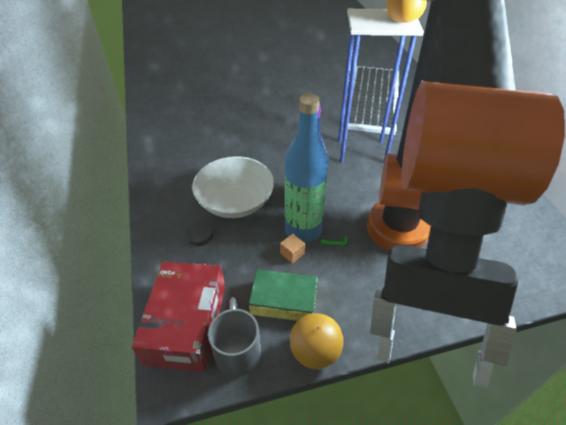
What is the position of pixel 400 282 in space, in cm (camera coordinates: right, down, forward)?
(11.2, 6.7, 40.8)

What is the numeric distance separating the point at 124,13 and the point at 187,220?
1.080 metres

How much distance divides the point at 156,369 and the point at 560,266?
0.747 metres

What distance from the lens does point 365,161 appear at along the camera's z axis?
3.298 feet

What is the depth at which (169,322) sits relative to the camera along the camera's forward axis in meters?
0.652

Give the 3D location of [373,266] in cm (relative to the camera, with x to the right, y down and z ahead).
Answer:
(17.1, 10.1, 80.4)

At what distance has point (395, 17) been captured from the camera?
764mm

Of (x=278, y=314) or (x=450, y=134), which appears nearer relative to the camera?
(x=450, y=134)

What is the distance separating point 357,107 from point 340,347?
69.6 cm

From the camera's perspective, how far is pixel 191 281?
70.2cm

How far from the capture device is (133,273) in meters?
0.795

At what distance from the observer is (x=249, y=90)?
1213 mm

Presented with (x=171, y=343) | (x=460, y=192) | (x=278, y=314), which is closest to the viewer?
(x=460, y=192)

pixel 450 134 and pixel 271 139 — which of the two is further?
pixel 271 139

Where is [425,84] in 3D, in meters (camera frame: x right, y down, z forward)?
(0.115, -0.103, 0.343)

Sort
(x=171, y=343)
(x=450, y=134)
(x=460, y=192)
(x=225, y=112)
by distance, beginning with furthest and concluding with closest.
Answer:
(x=225, y=112), (x=171, y=343), (x=460, y=192), (x=450, y=134)

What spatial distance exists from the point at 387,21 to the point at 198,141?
51.7cm

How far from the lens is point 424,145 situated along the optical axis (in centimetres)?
32.7

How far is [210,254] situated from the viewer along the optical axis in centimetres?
82.4

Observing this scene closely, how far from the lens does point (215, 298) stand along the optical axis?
27.50 inches

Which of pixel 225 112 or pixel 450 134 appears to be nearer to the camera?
pixel 450 134

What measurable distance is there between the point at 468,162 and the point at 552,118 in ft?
0.219

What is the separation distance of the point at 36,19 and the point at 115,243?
0.722 metres
